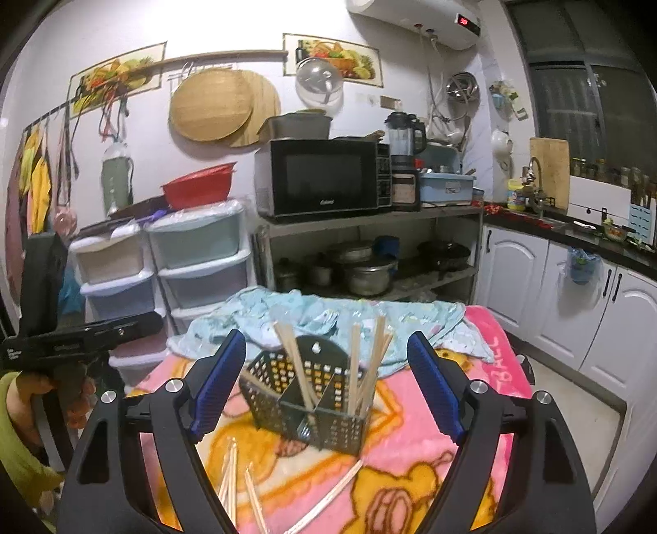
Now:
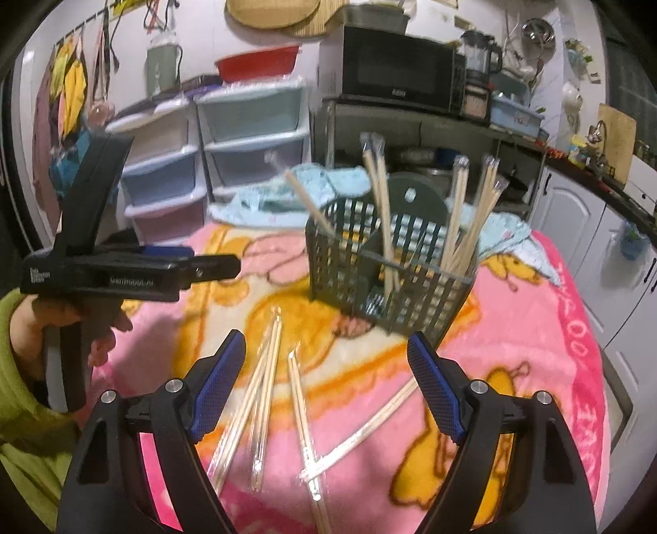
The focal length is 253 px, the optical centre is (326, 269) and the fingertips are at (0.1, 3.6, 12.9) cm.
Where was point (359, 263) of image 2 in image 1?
[282, 408]
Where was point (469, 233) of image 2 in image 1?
[368, 372]
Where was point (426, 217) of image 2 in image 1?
[332, 364]
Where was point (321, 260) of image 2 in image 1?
[257, 402]
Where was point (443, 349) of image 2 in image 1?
[365, 456]
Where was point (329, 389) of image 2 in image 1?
[277, 494]
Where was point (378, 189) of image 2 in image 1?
[289, 347]
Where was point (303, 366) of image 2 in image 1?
[255, 479]
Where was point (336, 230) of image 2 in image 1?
[262, 381]
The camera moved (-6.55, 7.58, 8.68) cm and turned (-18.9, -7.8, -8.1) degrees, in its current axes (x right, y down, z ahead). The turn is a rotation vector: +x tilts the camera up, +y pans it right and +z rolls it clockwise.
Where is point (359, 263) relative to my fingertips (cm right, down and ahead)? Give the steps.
Same point in image 1: (282, 408)
Lens distortion: too large to triangulate
Depth by eye: about 25.1 cm
Right of the camera = (x - centre x) * depth / focal length = (359 - 326) * 25.1 / 253 = 3.3 cm
Down from the camera = (y - centre y) * depth / focal length = (263 - 269) * 25.1 / 253 = -0.6 cm
From the fingertips = (right, down, depth) - fingertips = (3.3, -0.6, 25.1) - (0.1, 3.6, 12.9) = (3.2, -4.2, 12.2) cm
Is that point where the fingertips would close? no
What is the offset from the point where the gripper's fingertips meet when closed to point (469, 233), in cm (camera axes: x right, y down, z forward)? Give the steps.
Same point in image 1: (368, 372)
Lens distortion: too large to triangulate
Depth by eye: about 23.0 cm
Right of the camera: about 14.9 cm
Down from the camera: about -3.7 cm
From the fingertips = (right, down, depth) - fingertips = (14.9, -3.7, 23.0) - (0.1, 3.6, 12.9) = (14.8, -7.3, 10.1) cm
Is that point where the fingertips would close? no
